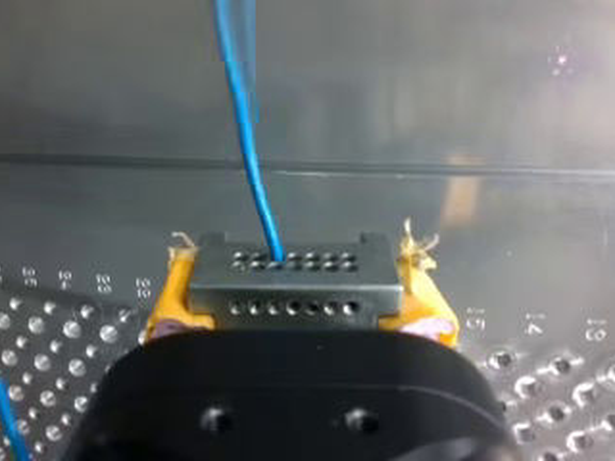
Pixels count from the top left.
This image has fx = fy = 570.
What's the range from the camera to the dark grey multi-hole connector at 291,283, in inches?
Maybe 4.6 inches.

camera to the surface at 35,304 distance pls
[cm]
Roughly 27.1 centimeters from the viewpoint.

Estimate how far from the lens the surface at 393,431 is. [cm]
About 7.1 centimeters from the camera.

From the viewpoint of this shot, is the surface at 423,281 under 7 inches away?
Yes.

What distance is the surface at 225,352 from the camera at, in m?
Depth: 0.083 meters.

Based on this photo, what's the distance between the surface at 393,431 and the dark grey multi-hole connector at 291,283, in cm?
~5.0 centimeters

